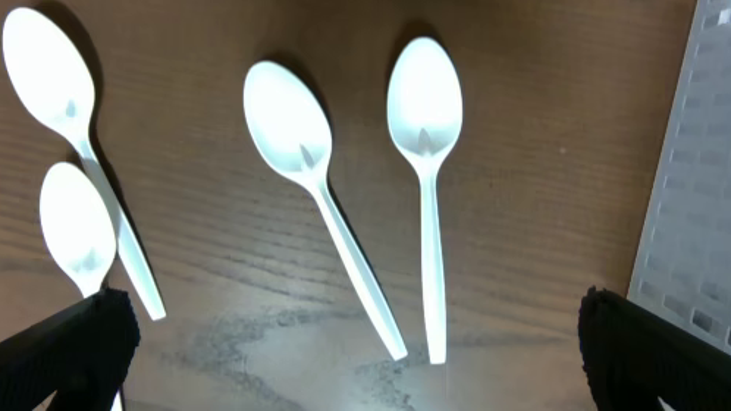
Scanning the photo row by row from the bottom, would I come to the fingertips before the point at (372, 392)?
no
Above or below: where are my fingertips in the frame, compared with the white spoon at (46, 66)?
below
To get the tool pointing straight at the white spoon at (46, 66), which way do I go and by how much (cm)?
left: 15.0 cm, then up: 0.6 cm
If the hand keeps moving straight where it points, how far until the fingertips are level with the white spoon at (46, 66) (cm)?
15.5 cm
